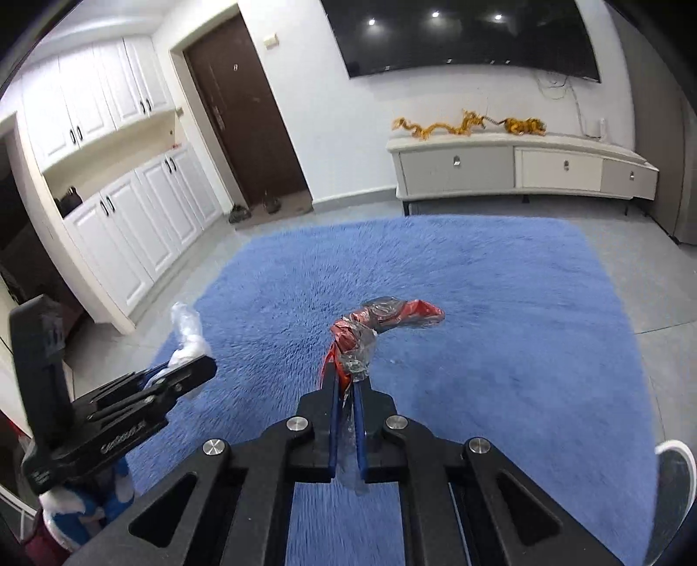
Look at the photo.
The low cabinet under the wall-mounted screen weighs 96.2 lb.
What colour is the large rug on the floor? The rug is blue.
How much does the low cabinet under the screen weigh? 96.2 lb
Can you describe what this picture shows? A black gripper holds a crumpled plastic wrapper in a living room with a rug, white cabinets, a low TV stand and a wall-mounted screen, while another black gripper device is visible at the left.
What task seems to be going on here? Picking up litter from the floor
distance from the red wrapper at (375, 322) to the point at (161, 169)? 2.33 meters
